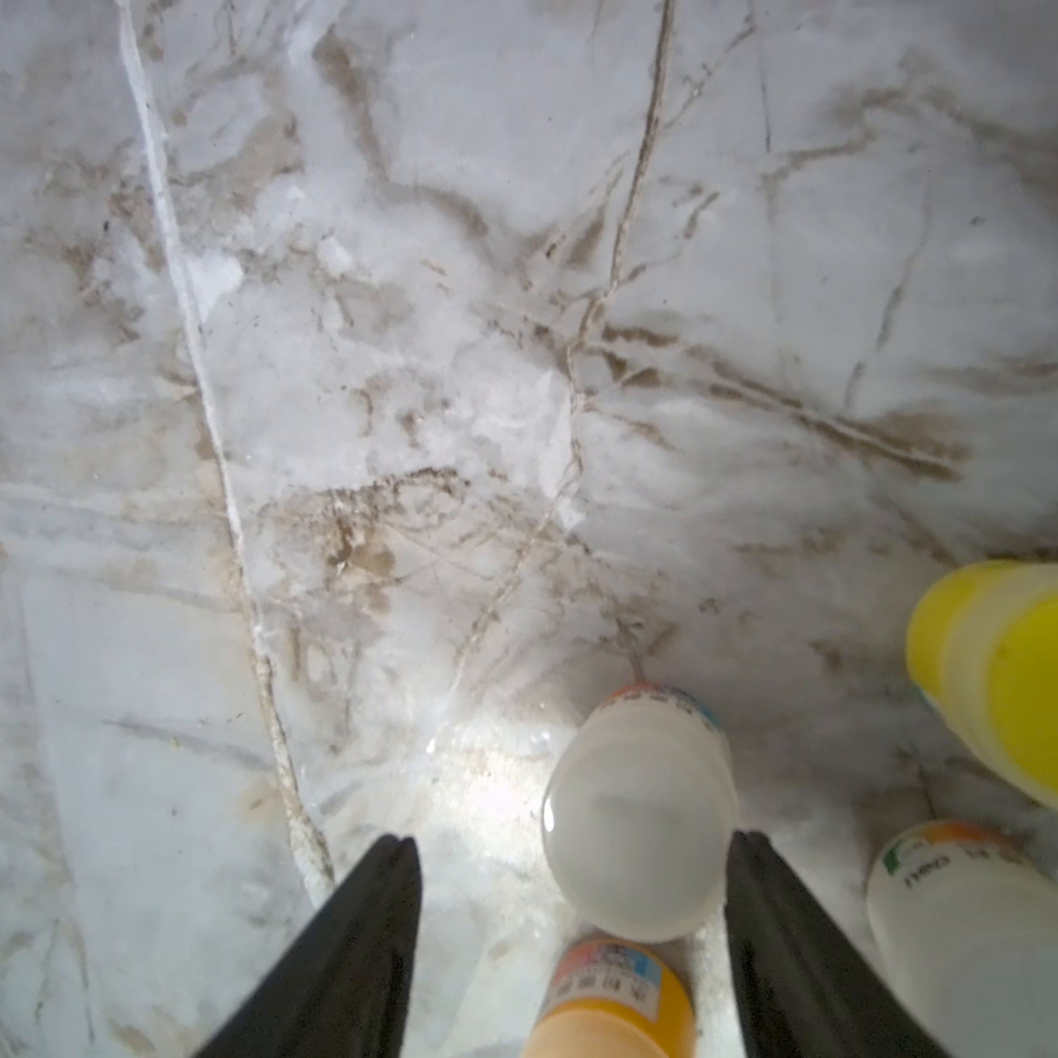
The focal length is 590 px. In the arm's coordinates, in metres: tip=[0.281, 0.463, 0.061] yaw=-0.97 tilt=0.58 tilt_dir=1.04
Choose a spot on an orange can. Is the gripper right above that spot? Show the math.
Orange can: pixel (616, 999)
Going straight down, the gripper lands at: (590, 836)
Offset right in the picture ≈ 0.001 m
Offset up in the picture ≈ -0.035 m
Picture right, in the arm's axes = (cos(yaw), sin(yaw)) = (cos(-0.97), sin(-0.97)) = (0.565, -0.825)
Picture up, in the arm's axes = (-sin(yaw), cos(yaw)) = (0.825, 0.565)
Move = offset right × picture right + offset up × picture up = 0.001 × (0.565, -0.825) + (-0.035) × (0.825, 0.565) = (-0.028, -0.021) m
New position = tip + move = (0.281, 0.463) + (-0.028, -0.021) = (0.253, 0.442) m
Length of the move = √((-0.028)² + (-0.021)²) = 0.035 m
Lined up (within 0.02 m)? 0.035 ≥ 0.02, so no
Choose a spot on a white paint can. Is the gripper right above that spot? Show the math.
White paint can: pixel (642, 823)
Going straight down, the gripper lands at: (590, 836)
Offset right in the picture ≈ 0.009 m
Offset up in the picture ≈ 0.002 m
Picture right, in the arm's axes = (cos(yaw), sin(yaw)) = (cos(-0.97), sin(-0.97)) = (0.565, -0.825)
Picture up, in the arm's axes = (-sin(yaw), cos(yaw)) = (0.825, 0.565)
Move = offset right × picture right + offset up × picture up = 0.009 × (0.565, -0.825) + 0.002 × (0.825, 0.565) = (0.007, -0.006) m
New position = tip + move = (0.281, 0.463) + (0.007, -0.006) = (0.288, 0.457) m
Length of the move = √(0.007² + (-0.006)²) = 0.009 m
Lined up (within 0.02 m)? 0.009 < 0.02, so yes
